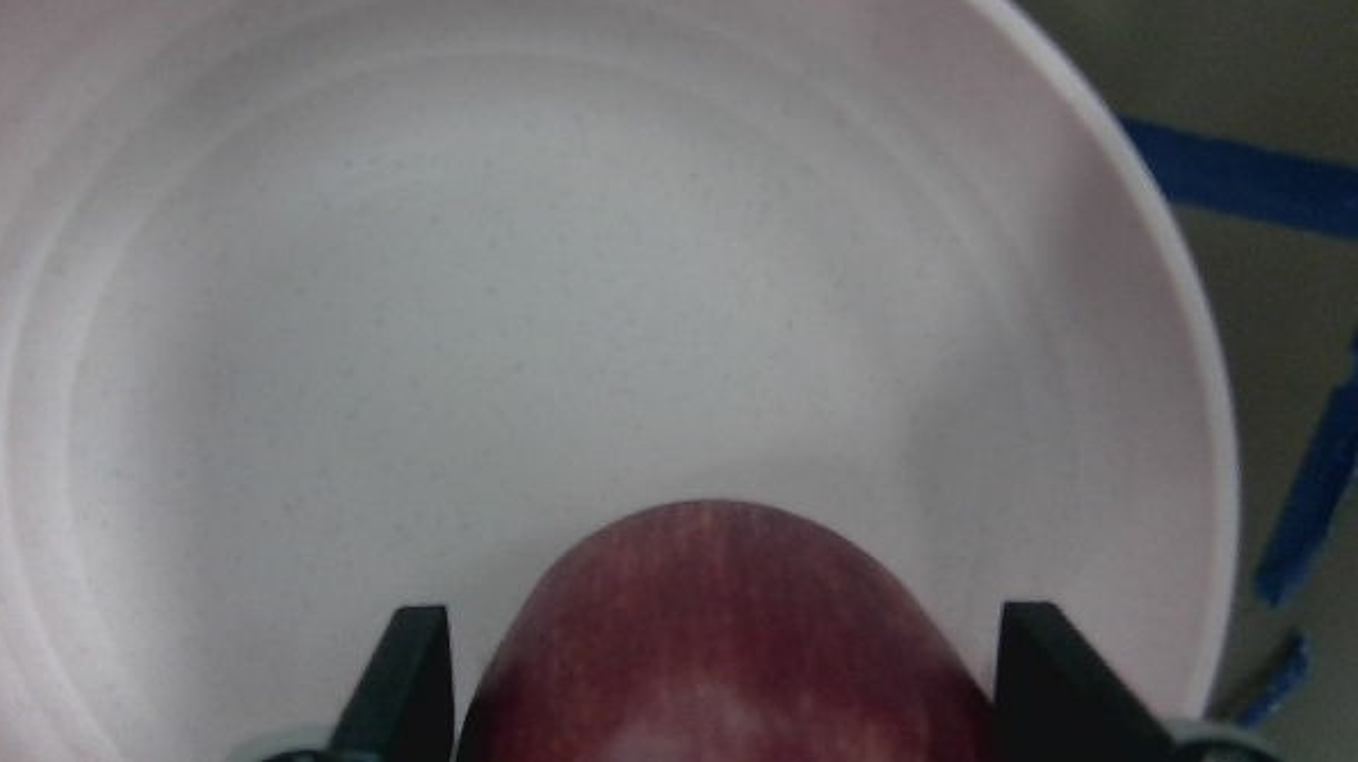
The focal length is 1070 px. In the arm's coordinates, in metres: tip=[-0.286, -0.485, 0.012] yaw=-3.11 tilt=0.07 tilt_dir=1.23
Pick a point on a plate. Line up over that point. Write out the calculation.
Plate: at (395, 215)
Going straight down, the gripper lands at: (723, 647)
Offset right in the image ≈ -0.047 m
Offset up in the image ≈ 0.064 m
Image right, in the arm's axes = (cos(yaw), sin(yaw)) = (cos(-3.11), sin(-3.11)) = (-1.000, -0.032)
Image up, in the arm's axes = (-sin(yaw), cos(yaw)) = (0.032, -1.000)
Move = offset right * image right + offset up * image up = -0.047 * (-1.000, -0.032) + 0.064 * (0.032, -1.000) = (0.049, -0.062) m
Target = tip + move = (-0.286, -0.485) + (0.049, -0.062) = (-0.237, -0.547) m
Distance to move = sqrt(0.049^2 + (-0.062)^2) = 0.079 m
Lined up before the move (within 0.02 m)? 0.079 >= 0.02, so no
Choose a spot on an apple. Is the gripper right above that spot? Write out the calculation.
Apple: at (726, 735)
Going straight down, the gripper lands at: (723, 647)
Offset right in the image ≈ -0.001 m
Offset up in the image ≈ 0.013 m (as if seen from straight overhead; perspective puts the point's pixel below the landing spot)
Image right, in the arm's axes = (cos(yaw), sin(yaw)) = (cos(-3.11), sin(-3.11)) = (-1.000, -0.032)
Image up, in the arm's axes = (-sin(yaw), cos(yaw)) = (0.032, -1.000)
Move = offset right * image right + offset up * image up = -0.001 * (-1.000, -0.032) + 0.013 * (0.032, -1.000) = (0.001, -0.013) m
Target = tip + move = (-0.286, -0.485) + (0.001, -0.013) = (-0.285, -0.498) m
Distance to move = sqrt(0.001^2 + (-0.013)^2) = 0.013 m
Lined up (within 0.02 m)? 0.013 < 0.02, so yes
